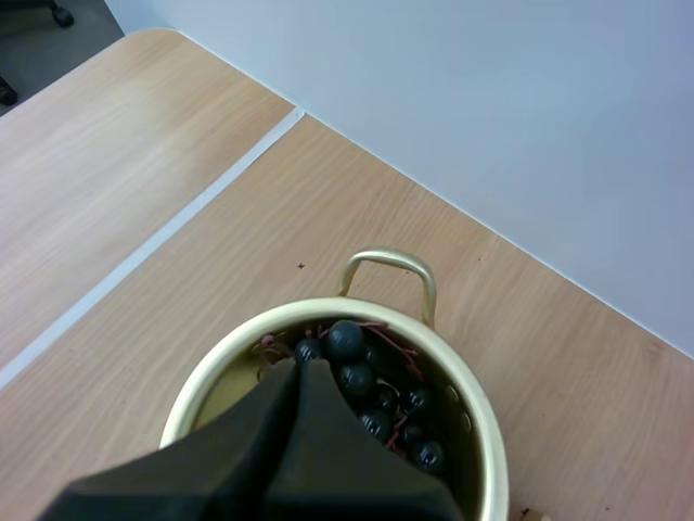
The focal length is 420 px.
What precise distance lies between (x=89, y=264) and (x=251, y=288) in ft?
0.434

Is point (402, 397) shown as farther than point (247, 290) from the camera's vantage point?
No

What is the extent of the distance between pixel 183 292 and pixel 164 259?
34mm

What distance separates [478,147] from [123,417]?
293mm

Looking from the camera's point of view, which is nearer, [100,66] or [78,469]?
[78,469]

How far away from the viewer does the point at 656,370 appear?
0.277m

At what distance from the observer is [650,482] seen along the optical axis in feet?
0.819

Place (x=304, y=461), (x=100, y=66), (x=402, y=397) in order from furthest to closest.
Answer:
(x=100, y=66), (x=402, y=397), (x=304, y=461)

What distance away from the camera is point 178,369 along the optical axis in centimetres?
28.8

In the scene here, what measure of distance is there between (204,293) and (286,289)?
2.43 inches

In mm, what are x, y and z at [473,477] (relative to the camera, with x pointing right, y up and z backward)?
(58, -101, -198)

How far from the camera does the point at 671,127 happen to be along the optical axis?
0.594ft

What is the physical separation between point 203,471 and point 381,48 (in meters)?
0.266

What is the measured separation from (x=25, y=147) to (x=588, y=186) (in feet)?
1.501

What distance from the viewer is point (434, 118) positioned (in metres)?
0.279

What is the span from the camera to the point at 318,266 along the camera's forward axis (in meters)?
0.318

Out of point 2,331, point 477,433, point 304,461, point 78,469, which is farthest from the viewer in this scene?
point 2,331

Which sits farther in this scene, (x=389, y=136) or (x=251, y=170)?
(x=251, y=170)

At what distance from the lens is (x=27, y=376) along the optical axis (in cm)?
29.0

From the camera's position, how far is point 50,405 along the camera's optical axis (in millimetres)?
281

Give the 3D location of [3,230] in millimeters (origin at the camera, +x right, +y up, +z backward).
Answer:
(-286, 28, -342)

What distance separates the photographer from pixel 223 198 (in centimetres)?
34.7

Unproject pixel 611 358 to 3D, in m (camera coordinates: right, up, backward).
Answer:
(0.175, -0.064, -0.281)
